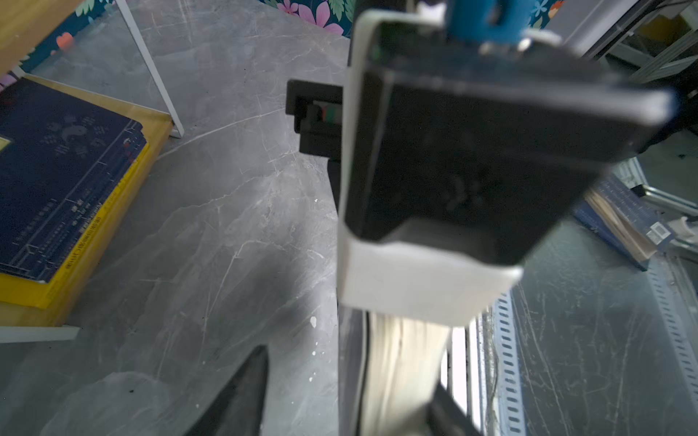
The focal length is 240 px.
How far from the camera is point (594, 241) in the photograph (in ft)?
1.642

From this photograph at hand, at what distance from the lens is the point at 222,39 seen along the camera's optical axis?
0.510m

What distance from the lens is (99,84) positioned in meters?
0.404

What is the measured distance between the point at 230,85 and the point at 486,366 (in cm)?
61.9

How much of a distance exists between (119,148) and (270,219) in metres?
0.197

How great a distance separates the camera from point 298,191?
16.01 inches

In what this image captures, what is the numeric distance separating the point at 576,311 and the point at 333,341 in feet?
1.432

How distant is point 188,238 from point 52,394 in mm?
190

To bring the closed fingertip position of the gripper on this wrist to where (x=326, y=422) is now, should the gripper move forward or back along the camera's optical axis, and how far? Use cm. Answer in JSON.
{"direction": "forward", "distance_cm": 19.7}

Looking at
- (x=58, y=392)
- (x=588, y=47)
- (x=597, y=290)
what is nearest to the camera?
(x=58, y=392)

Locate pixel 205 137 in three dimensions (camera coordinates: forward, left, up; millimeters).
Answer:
(408, 217, 130)

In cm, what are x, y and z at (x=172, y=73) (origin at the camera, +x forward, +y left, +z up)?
(44.7, 29.8, 25.3)

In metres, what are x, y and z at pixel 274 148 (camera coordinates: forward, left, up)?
(0.431, 0.107, 0.120)

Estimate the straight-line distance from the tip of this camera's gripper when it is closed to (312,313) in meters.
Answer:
0.253

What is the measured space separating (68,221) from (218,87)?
0.317 m

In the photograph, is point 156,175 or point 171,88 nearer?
point 156,175

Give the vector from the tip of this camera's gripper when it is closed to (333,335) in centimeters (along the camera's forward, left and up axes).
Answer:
(23.7, 0.1, -9.5)

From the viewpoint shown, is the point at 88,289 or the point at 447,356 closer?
the point at 88,289

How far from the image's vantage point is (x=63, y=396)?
251mm

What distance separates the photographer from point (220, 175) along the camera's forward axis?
0.387m

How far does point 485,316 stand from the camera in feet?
1.253

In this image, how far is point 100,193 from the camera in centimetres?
27.6

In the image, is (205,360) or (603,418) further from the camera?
(603,418)

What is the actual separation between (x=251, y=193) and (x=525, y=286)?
488 millimetres

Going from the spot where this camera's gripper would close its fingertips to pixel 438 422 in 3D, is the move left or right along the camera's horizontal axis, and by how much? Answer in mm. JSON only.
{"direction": "right", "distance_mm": 27}

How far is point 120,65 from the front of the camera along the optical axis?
42.8 cm

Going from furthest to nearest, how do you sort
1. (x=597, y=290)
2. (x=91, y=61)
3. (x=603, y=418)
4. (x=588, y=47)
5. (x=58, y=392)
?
1. (x=597, y=290)
2. (x=91, y=61)
3. (x=603, y=418)
4. (x=588, y=47)
5. (x=58, y=392)
